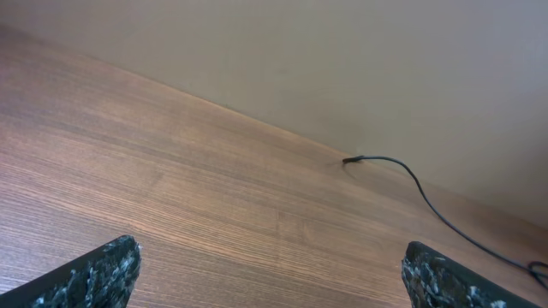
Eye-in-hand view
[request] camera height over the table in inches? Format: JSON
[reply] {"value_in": 9.6}
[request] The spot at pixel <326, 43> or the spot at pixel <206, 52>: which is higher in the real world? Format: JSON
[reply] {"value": "spot at pixel <326, 43>"}
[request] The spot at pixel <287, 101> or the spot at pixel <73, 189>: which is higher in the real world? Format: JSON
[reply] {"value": "spot at pixel <287, 101>"}
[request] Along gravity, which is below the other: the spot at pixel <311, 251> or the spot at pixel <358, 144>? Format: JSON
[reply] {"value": "spot at pixel <311, 251>"}
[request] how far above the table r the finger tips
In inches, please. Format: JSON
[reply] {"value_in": 6.7}
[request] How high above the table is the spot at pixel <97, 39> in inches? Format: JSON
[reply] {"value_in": 1.4}
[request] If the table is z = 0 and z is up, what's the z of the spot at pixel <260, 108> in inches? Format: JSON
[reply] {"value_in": 0.9}
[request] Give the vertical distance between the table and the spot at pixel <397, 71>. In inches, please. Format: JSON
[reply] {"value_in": 8.1}
